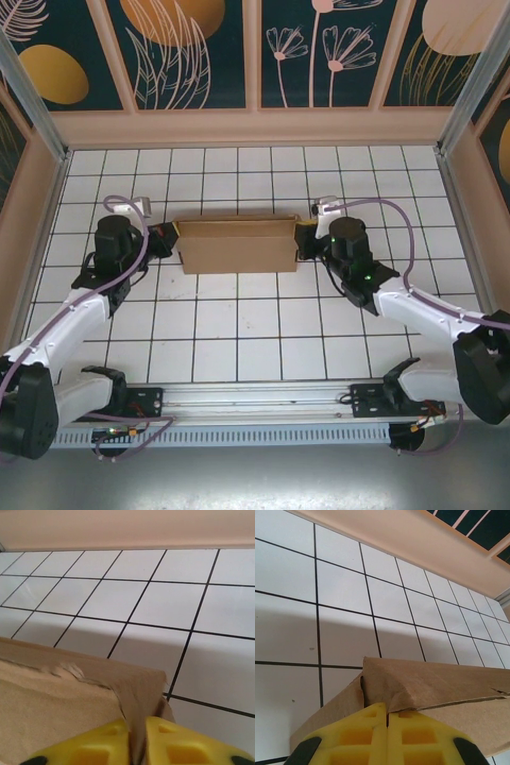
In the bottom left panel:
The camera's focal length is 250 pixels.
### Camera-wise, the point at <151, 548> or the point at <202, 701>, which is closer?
The point at <202, 701>.

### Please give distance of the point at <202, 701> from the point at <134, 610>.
Around 18.6 cm.

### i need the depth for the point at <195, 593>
Around 38.5 cm.

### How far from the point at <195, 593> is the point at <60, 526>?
Around 39.9 cm.

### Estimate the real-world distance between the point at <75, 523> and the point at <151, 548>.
Around 20.2 cm.

